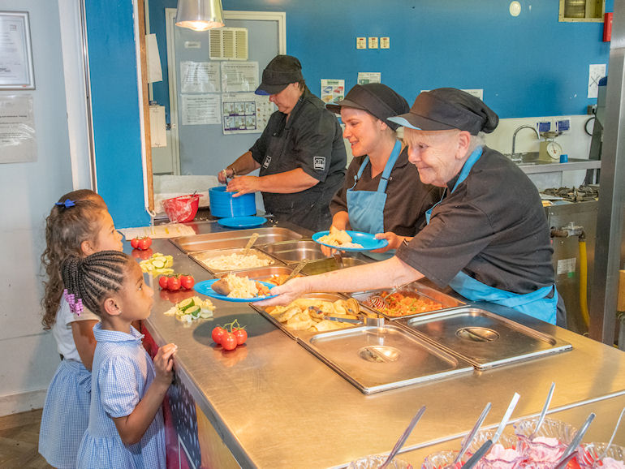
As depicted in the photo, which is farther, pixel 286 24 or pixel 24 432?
pixel 286 24

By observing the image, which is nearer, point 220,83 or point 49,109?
point 49,109

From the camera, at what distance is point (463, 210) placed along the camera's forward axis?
6.53ft

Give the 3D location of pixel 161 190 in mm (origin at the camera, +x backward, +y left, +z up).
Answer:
(-4289, 1102, 322)

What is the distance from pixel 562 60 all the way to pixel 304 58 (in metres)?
3.42

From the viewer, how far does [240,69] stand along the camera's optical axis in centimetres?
604

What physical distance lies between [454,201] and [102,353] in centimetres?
126

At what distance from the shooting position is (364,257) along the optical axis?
2934mm

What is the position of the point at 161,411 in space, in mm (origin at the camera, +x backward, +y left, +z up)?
(-2123, 545, -639)

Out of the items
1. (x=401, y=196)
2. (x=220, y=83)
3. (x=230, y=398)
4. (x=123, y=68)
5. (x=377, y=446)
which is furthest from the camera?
(x=220, y=83)

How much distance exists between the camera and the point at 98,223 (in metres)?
2.44

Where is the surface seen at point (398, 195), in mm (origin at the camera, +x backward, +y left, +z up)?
(-2828, -411, 185)

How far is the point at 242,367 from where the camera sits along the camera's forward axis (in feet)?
5.70

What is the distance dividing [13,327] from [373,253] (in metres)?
2.50

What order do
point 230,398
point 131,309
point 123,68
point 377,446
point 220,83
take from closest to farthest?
point 377,446, point 230,398, point 131,309, point 123,68, point 220,83

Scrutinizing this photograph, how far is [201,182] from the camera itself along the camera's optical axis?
4469 mm

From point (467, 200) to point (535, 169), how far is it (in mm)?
4426

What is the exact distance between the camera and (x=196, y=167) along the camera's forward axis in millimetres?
6031

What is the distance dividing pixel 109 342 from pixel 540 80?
680 centimetres

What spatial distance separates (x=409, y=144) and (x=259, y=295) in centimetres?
78

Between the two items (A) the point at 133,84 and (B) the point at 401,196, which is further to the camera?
(A) the point at 133,84

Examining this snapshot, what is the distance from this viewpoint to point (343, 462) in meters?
1.24

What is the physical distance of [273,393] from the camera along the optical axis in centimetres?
156
